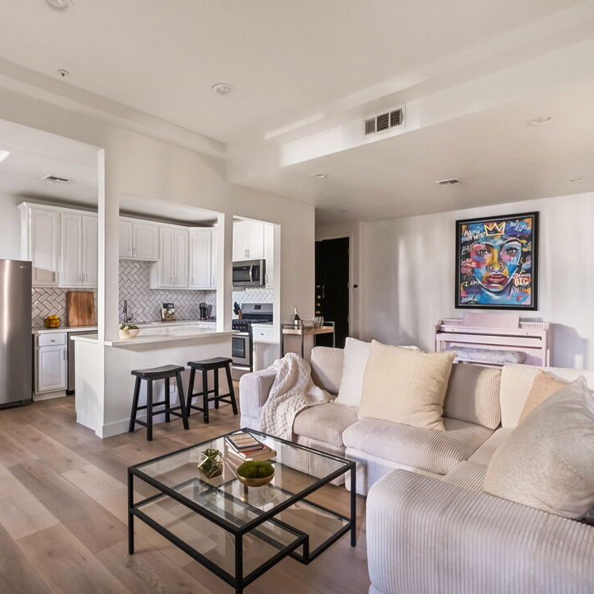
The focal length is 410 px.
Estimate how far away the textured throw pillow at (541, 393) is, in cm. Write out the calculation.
Opposite edges: (518, 421), (567, 381)
True span ≈ 31.3 cm
Span in the image = √((567 - 518)² + (421 - 381)²) = 63 px
Depth = focal length × true span / span in the image = 410 × 31.3 / 63 = 203.7 cm
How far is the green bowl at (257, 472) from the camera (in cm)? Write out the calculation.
Opposite edges: (236, 472), (274, 472)
True span ≈ 17.0 cm
Span in the image = 274 - 236 = 38 px
Depth = focal length × true span / span in the image = 410 × 17.0 / 38 = 183.4 cm
